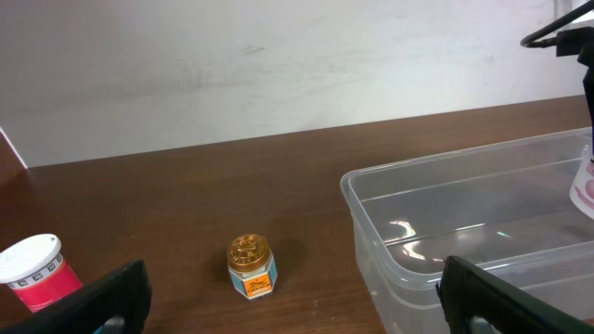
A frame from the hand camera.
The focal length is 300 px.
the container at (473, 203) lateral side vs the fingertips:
right
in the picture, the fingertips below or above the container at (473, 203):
below
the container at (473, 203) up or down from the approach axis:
down
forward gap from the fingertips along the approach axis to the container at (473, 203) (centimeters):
20.3
